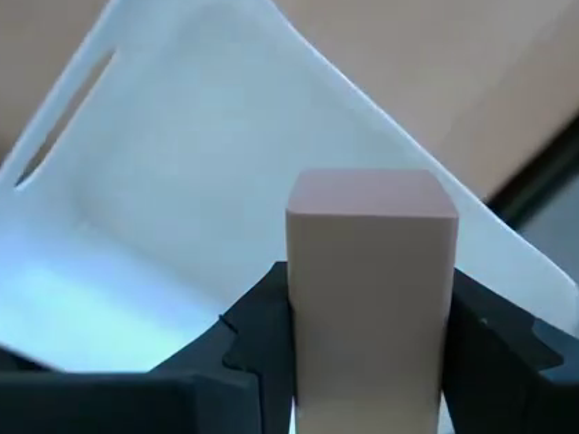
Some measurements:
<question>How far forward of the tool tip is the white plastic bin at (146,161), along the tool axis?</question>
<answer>about 10.4 centimeters</answer>
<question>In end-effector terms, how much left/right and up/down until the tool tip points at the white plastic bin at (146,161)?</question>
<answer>left: 8.8 centimeters and up: 0.5 centimeters</answer>
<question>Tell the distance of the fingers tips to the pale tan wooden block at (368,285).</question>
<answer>about 3.2 centimeters</answer>
